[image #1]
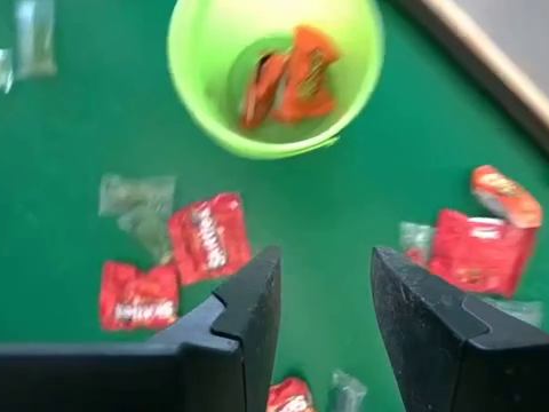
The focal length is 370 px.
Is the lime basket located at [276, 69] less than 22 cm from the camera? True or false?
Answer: False.
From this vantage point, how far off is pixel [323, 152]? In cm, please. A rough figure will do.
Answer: 37 cm.
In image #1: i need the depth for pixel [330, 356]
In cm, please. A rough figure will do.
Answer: 38 cm.
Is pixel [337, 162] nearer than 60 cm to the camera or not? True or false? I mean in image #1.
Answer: True.
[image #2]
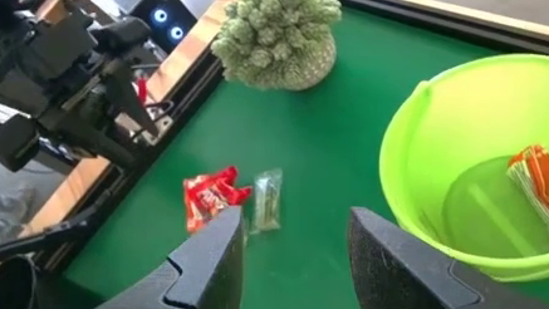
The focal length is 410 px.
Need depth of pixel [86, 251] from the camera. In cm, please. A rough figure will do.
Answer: 63 cm.
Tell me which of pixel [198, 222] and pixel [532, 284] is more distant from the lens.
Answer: Pixel [198, 222].
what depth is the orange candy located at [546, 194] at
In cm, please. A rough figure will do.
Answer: 31 cm.
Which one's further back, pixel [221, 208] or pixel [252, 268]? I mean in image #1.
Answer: Pixel [221, 208].
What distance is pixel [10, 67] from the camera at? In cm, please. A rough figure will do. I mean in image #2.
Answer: 35 cm.
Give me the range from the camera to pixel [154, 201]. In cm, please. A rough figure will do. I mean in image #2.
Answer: 60 cm.
